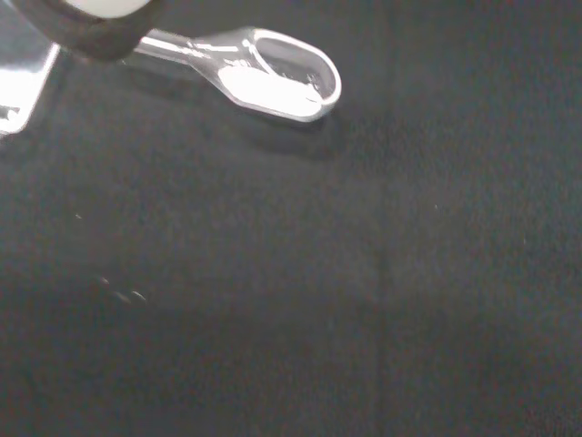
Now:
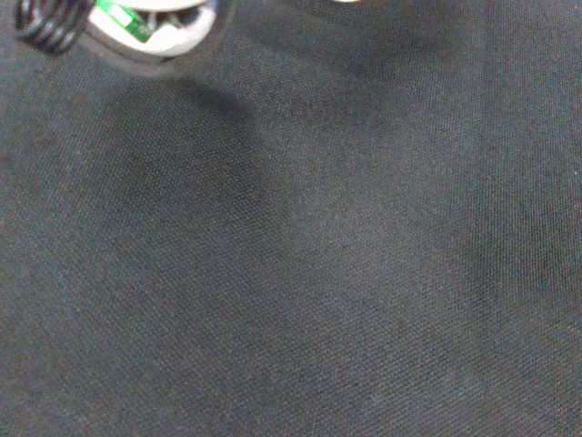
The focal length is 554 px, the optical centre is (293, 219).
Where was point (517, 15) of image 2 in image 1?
[407, 115]
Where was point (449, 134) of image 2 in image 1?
[367, 188]
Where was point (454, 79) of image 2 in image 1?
[369, 157]
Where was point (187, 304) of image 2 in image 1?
[236, 285]
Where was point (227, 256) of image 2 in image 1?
[253, 261]
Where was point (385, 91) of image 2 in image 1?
[331, 167]
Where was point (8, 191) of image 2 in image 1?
[144, 236]
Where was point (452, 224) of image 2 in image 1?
[369, 237]
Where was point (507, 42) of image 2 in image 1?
[401, 132]
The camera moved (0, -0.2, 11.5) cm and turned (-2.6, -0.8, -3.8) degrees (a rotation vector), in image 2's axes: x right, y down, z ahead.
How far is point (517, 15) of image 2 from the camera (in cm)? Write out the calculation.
In image 1: (407, 115)
Lens distortion: small
With the camera's turn undone = (407, 115) rotated by (2.6, 0.8, 3.8) degrees = (424, 97)
Disparity in x = 424 - 517 = -93 px
Pixels from centre = 424 - 293 = 131 px
Depth = (focal length · move right - pixels from centre · move ahead) / disparity = (554 · 0 - 131 · 11.5) / (-93) = (0 - 1506.5) / (-93) = -1506.5 / (-93) = 16.2 cm
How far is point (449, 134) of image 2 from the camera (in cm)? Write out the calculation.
In image 1: (367, 188)
Lens distortion: small
With the camera's turn undone = (367, 188) rotated by (2.6, 0.8, 3.8) degrees = (378, 168)
Disparity in x = 378 - 449 = -71 px
Pixels from centre = 378 - 293 = 85 px
Depth = (focal length · move right - pixels from centre · move ahead) / disparity = (554 · 0 - 85 · 11.5) / (-71) = (0 - 977.5) / (-71) = -977.5 / (-71) = 13.8 cm
